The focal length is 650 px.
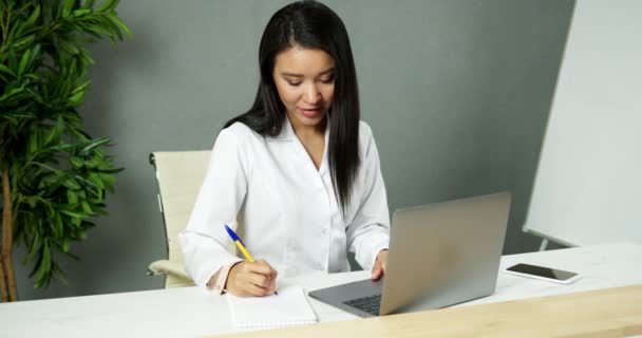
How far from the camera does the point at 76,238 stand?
2492mm

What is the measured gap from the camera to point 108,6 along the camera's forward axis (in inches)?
95.5

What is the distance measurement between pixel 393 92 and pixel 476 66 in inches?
23.0

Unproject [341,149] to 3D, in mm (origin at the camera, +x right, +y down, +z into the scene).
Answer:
(59, -56, 1859)

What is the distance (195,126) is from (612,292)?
2.28 m

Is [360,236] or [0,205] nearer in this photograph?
[360,236]

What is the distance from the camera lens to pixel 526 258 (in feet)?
6.21

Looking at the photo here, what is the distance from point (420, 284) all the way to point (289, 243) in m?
0.61

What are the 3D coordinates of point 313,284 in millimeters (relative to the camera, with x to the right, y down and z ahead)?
(-19, 276, 1543)

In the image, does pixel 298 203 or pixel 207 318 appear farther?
pixel 298 203

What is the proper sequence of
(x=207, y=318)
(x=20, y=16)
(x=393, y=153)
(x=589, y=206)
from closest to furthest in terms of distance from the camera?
(x=207, y=318) < (x=20, y=16) < (x=589, y=206) < (x=393, y=153)

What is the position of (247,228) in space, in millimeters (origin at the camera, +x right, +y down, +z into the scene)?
(-207, 168, 1822)

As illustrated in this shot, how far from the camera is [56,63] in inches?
99.3

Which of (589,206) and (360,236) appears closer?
(360,236)

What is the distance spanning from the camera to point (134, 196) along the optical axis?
10.0ft

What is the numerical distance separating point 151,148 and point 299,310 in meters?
1.92

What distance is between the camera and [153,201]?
10.2 ft

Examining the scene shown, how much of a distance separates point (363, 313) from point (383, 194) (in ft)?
2.32

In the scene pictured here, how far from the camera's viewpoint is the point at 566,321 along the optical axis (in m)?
1.04

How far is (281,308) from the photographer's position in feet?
4.36

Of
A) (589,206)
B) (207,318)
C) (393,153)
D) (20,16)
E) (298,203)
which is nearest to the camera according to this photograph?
(207,318)

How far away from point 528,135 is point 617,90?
1.27 metres

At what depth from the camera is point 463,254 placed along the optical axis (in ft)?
4.45
